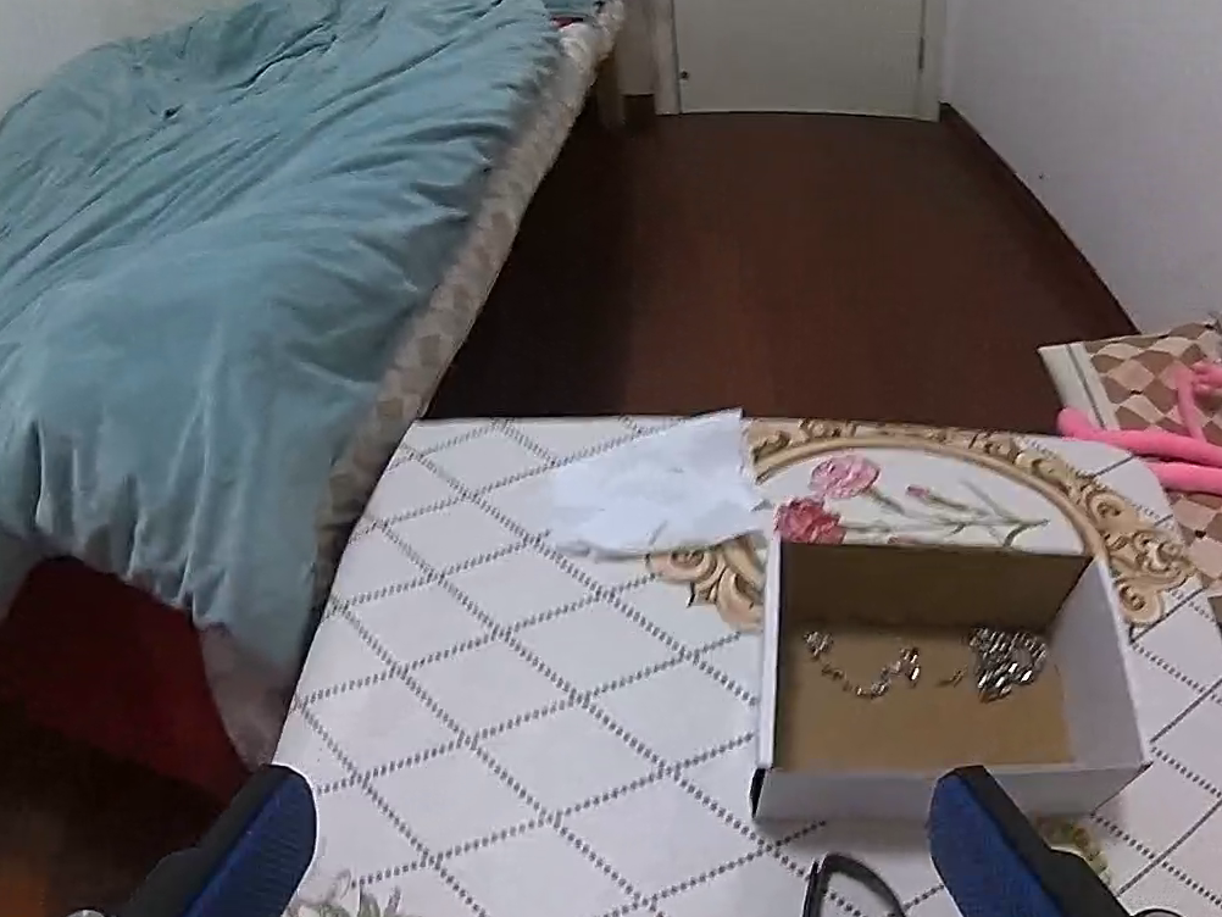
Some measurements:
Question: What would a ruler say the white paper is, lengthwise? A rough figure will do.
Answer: roughly 0.13 m

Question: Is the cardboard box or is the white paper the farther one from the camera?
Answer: the white paper

